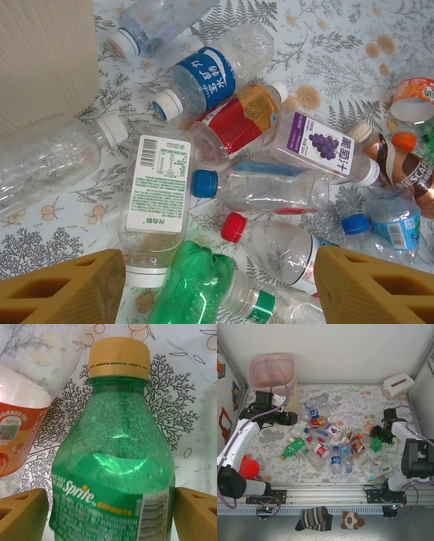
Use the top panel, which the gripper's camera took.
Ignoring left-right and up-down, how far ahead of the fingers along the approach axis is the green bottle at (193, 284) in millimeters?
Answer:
approx. 103 millimetres
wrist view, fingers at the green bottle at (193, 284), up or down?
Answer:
down
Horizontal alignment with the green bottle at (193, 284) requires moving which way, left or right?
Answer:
left
